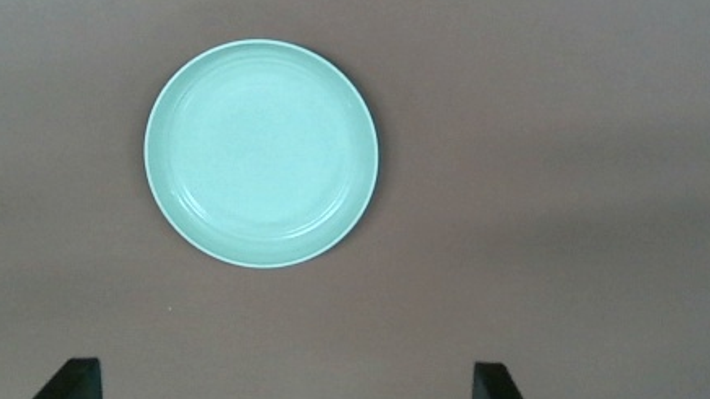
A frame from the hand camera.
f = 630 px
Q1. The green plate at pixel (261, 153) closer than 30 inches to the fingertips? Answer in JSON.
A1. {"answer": true}

